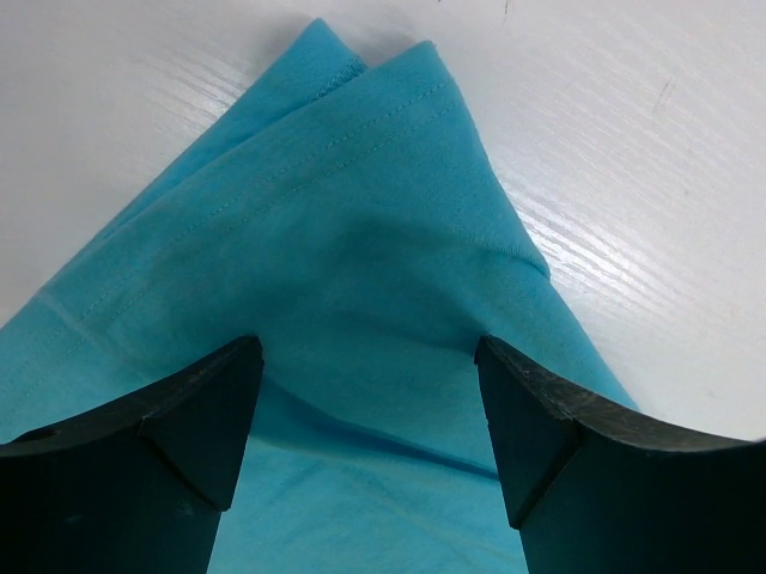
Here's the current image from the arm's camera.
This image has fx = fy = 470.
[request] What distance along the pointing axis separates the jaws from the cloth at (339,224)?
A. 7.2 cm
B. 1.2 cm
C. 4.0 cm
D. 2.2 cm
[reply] D
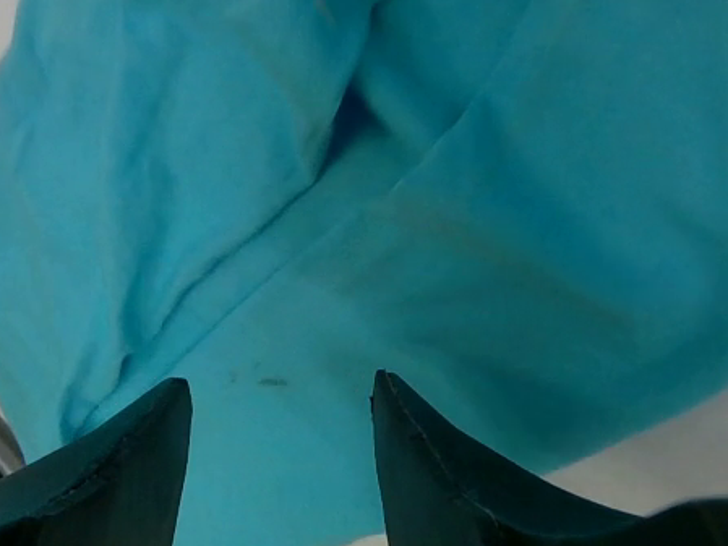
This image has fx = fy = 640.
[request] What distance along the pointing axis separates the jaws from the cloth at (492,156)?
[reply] 3.0 cm
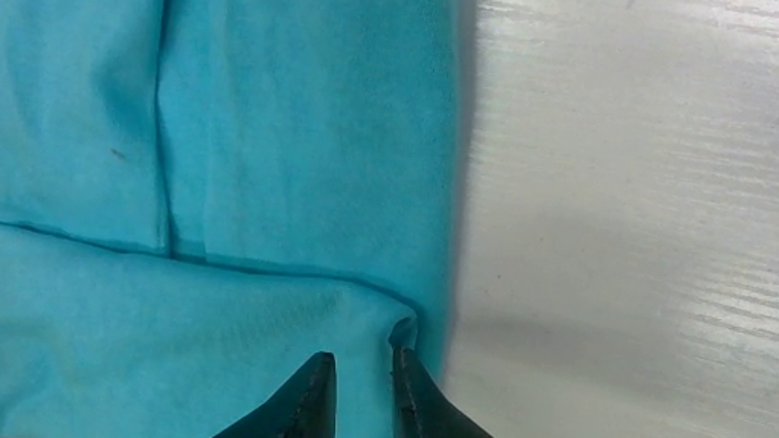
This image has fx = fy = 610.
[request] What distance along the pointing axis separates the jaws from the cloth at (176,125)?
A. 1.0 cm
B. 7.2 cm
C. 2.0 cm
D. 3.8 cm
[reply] B
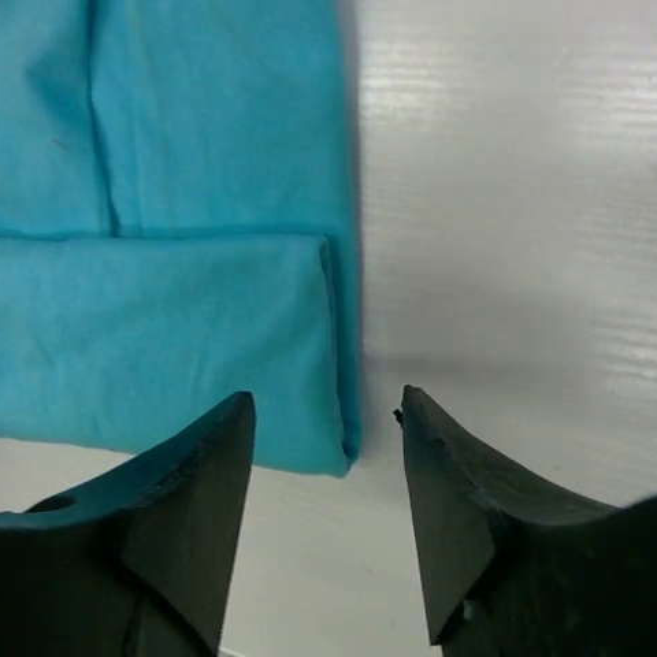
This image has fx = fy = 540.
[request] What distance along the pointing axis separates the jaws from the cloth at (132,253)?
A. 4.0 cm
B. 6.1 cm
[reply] B
